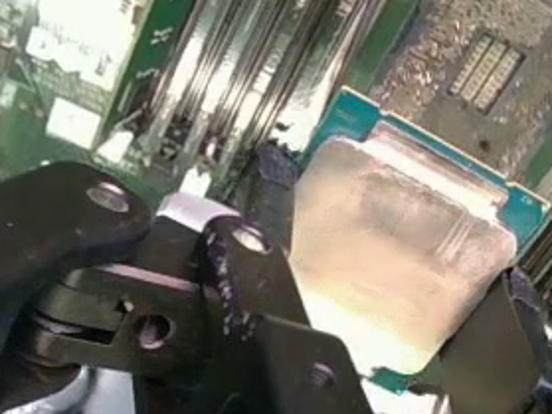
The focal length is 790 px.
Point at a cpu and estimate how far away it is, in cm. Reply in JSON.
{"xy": [394, 240], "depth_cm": 14.3}
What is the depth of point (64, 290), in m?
0.099
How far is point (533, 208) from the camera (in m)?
0.144
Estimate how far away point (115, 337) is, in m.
0.104
